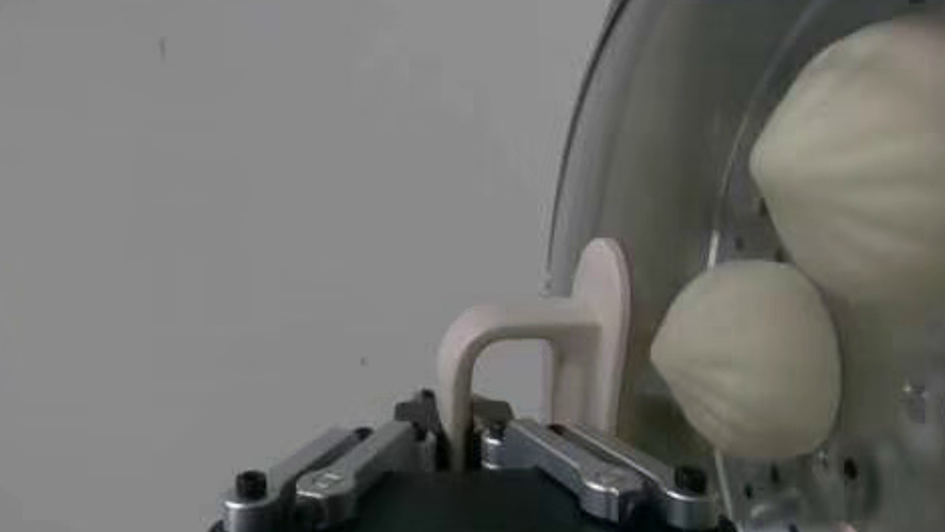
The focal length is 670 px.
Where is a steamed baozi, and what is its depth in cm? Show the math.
Location: (746, 359)
Opposite edges: (702, 275), (811, 452)
Size in pixels = √((811 - 702)² + (452 - 275)²) = 208 px
True size ≈ 7.2 cm
Distance = focal length × true size / size in pixels = 670 × 7.2 / 208 = 23.2 cm
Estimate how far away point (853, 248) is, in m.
0.17
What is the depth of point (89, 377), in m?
0.49
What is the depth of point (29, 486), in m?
0.50
